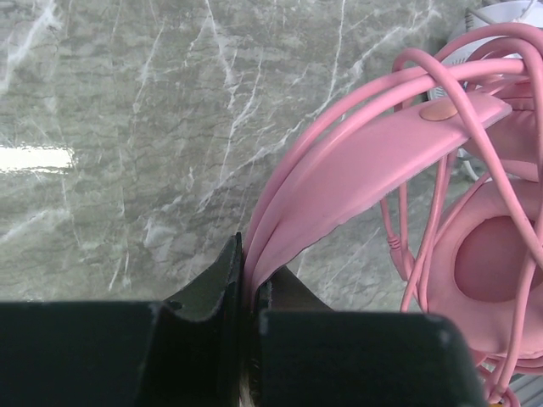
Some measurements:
Prompt: Looking at this photo, would you say the spot at (x=356, y=164) is nearer to the camera than the spot at (x=300, y=103)?
[A] Yes
[B] No
Response: [A] Yes

Prompt: what is distance of the spot at (x=182, y=190) to the camera
[A] 0.265 meters
[B] 0.063 meters
[C] 0.130 meters
Response: [A] 0.265 meters

Prompt: Report the depth value at the spot at (x=173, y=86).
[A] 0.144 meters
[B] 0.458 meters
[C] 0.257 meters
Response: [C] 0.257 meters

Prompt: So which is further, the spot at (x=44, y=160) or the spot at (x=188, y=344)?
[A] the spot at (x=44, y=160)
[B] the spot at (x=188, y=344)
Response: [A] the spot at (x=44, y=160)

Prompt: Estimate the distance between the camera and the spot at (x=373, y=275).
[A] 0.364 meters
[B] 0.514 meters
Response: [A] 0.364 meters

Prompt: Please compute the straight-line distance between the spot at (x=44, y=160) and the spot at (x=356, y=164).
[A] 0.219 meters
[B] 0.387 meters
Response: [A] 0.219 meters

Prompt: How far do you reckon the spot at (x=182, y=190) is from the spot at (x=173, y=86)?
[A] 0.081 meters
[B] 0.049 meters
Response: [A] 0.081 meters

